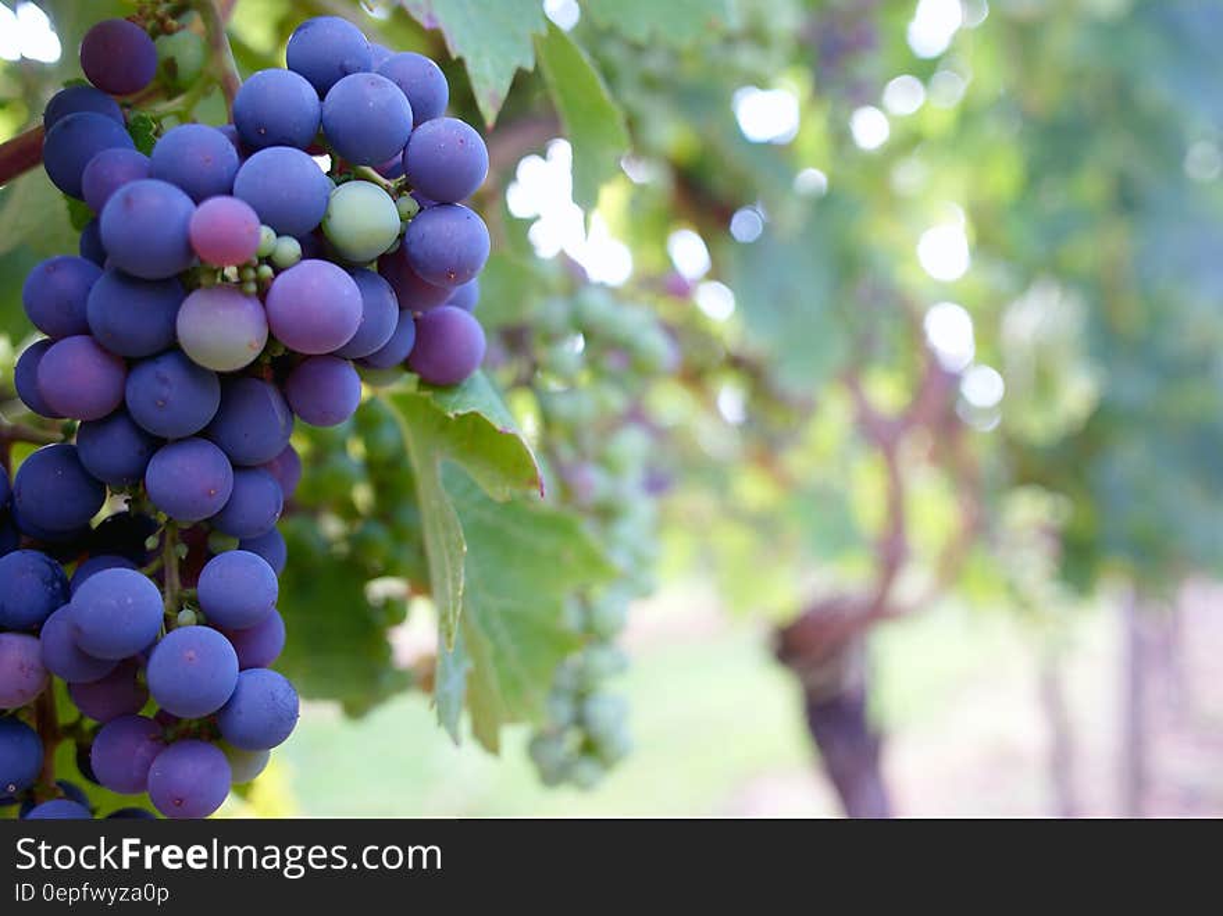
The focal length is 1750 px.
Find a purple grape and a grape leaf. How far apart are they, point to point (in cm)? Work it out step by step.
Purple grape: pixel (149, 230), depth ≈ 25.8 cm
Grape leaf: pixel (480, 455), depth ≈ 31.4 cm
Gap across the image ≈ 5.6 cm
Depth gap = 31.4 - 25.8 = 5.6 cm
Distance = √(gap across the image² + depth gap²) = √(5.6² + 5.6²) = 7.9 cm
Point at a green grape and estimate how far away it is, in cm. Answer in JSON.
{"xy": [360, 221], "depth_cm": 27.1}
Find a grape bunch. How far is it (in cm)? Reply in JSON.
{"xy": [609, 496], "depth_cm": 57.2}
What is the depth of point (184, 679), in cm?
26.7
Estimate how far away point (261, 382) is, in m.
0.280
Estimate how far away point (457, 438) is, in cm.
31.8
